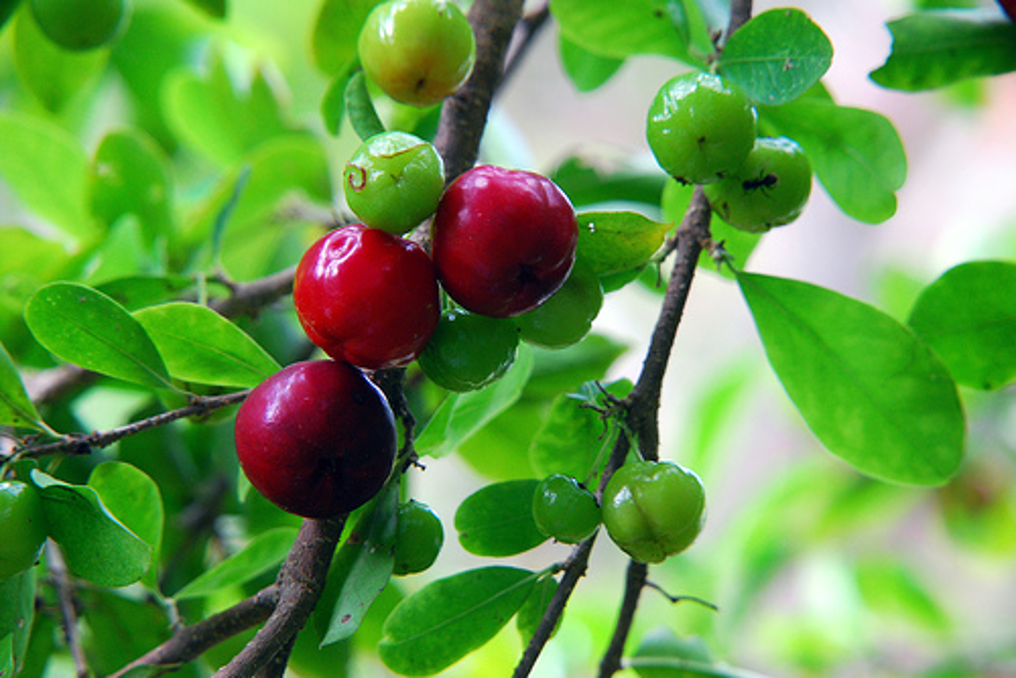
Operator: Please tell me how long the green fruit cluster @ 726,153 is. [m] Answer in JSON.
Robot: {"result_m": 0.024}
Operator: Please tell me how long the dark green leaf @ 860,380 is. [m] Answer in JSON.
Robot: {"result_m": 0.042}
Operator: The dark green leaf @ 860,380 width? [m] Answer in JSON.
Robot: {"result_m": 0.020}
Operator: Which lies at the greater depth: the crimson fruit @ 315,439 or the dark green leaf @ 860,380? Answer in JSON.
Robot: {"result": "dark green leaf"}
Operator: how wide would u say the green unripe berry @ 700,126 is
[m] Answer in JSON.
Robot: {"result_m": 0.014}
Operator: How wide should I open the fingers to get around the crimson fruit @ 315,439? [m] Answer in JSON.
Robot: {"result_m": 0.019}
